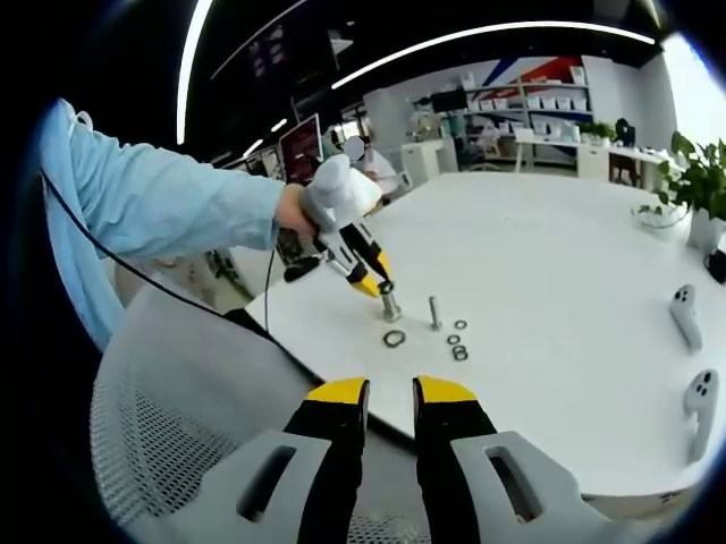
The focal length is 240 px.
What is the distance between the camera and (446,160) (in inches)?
161.37

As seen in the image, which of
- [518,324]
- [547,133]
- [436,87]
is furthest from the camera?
[436,87]

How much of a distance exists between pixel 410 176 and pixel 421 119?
1886mm

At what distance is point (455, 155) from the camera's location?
405.9 cm

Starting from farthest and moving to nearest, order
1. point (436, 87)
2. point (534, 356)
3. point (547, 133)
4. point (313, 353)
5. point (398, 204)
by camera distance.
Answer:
point (436, 87) > point (547, 133) > point (398, 204) > point (313, 353) > point (534, 356)

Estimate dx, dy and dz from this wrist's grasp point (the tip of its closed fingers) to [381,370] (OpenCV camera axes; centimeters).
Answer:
(-0.8, 8.1, 19.0)

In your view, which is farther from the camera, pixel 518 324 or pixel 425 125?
pixel 425 125

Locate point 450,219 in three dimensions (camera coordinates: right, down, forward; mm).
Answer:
(215, -161, 684)

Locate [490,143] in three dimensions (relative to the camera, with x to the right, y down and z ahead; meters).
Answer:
(2.411, -2.811, 4.238)

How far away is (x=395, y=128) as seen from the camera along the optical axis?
195.83 inches

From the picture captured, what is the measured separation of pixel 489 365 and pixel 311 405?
0.867 ft

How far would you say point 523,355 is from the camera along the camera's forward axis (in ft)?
0.86

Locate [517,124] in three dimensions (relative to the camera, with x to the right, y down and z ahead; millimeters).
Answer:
(3292, -3543, 4172)

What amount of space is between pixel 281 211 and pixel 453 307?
298 millimetres

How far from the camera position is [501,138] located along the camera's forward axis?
13.970 ft

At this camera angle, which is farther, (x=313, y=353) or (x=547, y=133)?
(x=547, y=133)

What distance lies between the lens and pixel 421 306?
1.332ft

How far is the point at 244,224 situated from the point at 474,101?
6.61m

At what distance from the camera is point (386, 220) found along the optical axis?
814mm

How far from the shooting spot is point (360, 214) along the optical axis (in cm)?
26.4

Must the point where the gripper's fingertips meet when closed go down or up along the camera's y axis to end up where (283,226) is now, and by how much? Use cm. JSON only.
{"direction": "up", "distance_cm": 11.6}

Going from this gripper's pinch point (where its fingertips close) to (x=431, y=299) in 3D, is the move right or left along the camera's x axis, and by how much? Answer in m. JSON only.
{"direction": "right", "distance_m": 0.064}

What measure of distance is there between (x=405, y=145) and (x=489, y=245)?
372.5cm

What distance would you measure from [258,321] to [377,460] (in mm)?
424

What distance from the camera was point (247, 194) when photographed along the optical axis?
0.26m

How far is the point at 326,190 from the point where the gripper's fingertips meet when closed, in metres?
0.19

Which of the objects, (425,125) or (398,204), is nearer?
(398,204)
